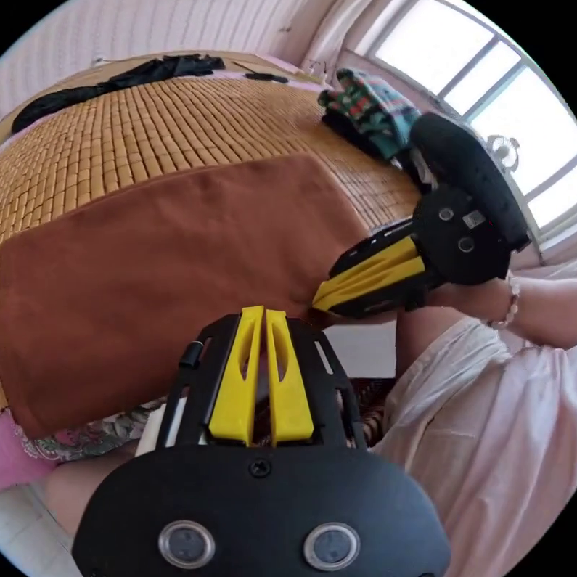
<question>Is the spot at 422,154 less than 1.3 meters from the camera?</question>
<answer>Yes.</answer>
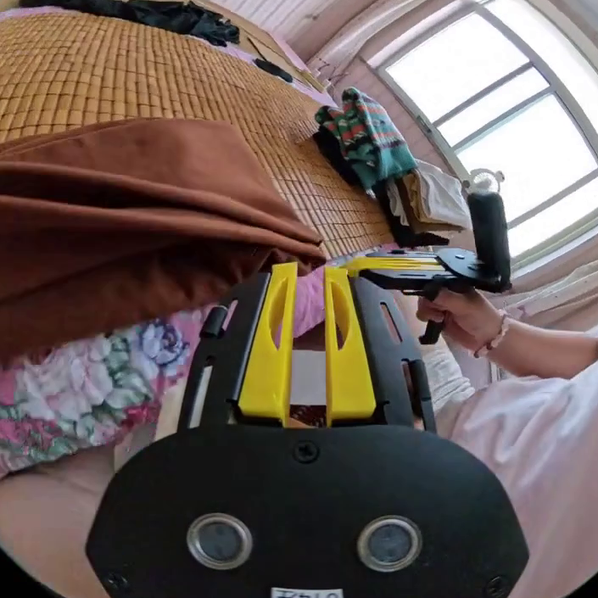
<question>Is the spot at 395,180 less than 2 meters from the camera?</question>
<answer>Yes.</answer>
